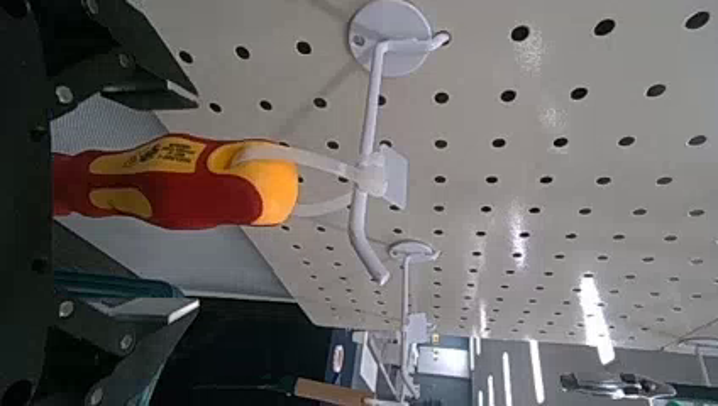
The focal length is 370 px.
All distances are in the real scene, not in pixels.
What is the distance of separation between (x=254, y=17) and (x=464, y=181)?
13.7 cm

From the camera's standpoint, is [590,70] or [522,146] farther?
[522,146]

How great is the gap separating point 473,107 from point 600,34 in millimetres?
54

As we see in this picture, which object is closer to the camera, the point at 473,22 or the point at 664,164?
the point at 473,22

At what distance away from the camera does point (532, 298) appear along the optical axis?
334 mm

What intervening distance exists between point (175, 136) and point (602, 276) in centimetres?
30.8

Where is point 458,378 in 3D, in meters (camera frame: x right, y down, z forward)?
(0.485, 0.860, 1.836)

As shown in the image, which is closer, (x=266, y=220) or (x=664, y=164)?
(x=266, y=220)

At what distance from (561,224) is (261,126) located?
193 mm

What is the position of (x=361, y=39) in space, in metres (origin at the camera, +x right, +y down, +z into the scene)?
(0.000, -0.068, 0.148)

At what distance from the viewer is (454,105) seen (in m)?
0.170

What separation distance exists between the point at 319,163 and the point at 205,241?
1.087 feet

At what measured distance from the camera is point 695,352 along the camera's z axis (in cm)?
38.9

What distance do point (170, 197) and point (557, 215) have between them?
21.5 cm

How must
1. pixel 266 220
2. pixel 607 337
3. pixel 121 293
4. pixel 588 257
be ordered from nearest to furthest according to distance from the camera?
pixel 266 220 < pixel 121 293 < pixel 588 257 < pixel 607 337

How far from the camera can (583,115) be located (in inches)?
6.49

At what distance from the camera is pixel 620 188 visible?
7.88 inches

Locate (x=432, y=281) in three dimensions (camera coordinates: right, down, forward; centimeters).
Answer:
(6.4, 6.7, 32.9)

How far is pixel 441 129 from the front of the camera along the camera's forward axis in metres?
0.183

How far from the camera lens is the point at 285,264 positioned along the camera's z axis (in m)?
0.340

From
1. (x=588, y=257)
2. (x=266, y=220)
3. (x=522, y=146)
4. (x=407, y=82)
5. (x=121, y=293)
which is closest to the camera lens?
(x=266, y=220)

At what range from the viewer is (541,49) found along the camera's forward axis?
0.143 m

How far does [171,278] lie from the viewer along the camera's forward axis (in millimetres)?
505
